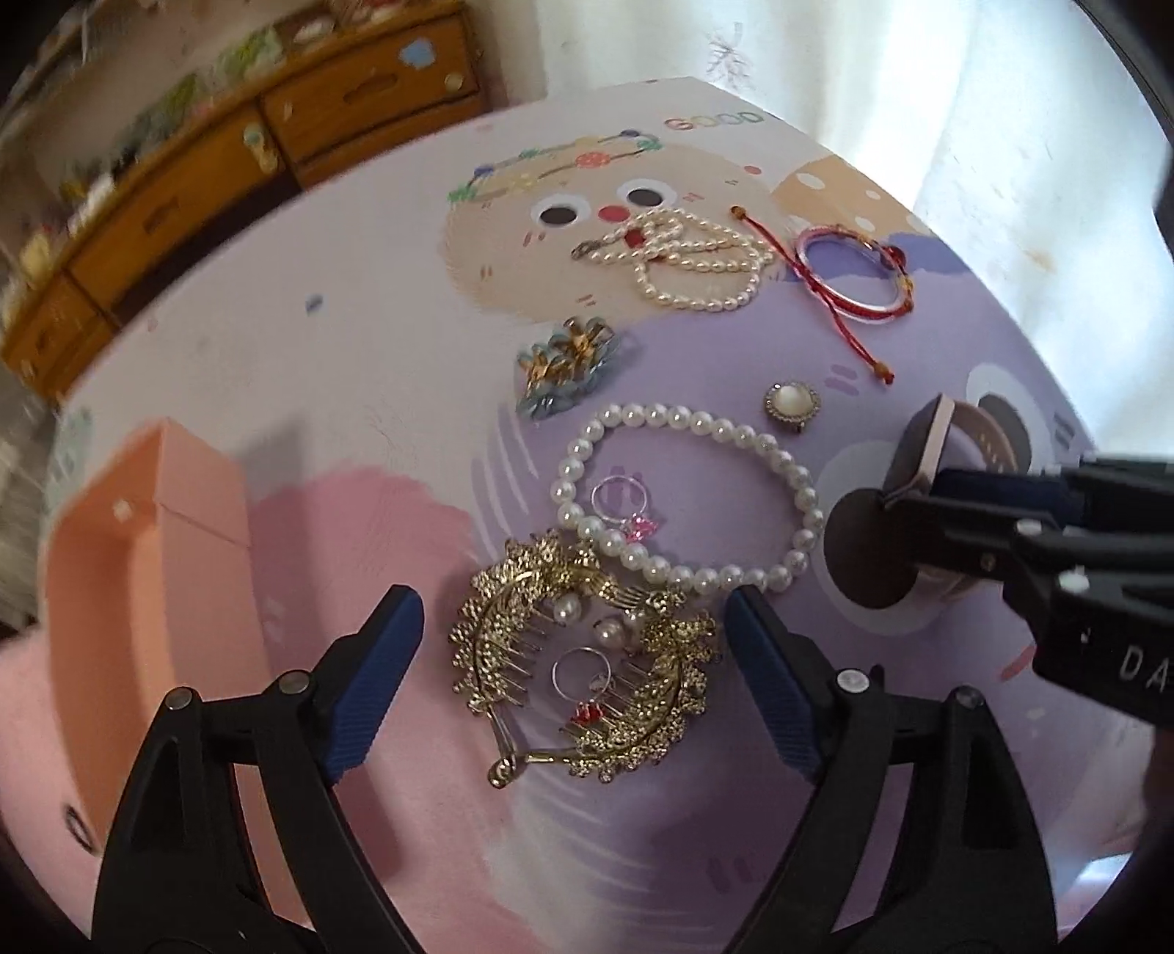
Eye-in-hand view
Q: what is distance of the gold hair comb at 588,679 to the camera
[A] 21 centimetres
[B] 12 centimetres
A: [B]
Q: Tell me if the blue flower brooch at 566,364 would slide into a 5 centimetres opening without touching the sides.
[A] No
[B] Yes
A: [B]
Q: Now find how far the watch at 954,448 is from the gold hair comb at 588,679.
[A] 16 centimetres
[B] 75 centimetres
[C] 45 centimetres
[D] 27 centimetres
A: [A]
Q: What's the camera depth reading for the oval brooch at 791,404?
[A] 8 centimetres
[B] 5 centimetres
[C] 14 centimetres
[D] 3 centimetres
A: [C]
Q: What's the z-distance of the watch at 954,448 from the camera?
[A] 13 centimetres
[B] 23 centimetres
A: [A]
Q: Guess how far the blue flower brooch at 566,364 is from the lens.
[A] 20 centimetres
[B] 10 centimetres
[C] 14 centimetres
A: [C]
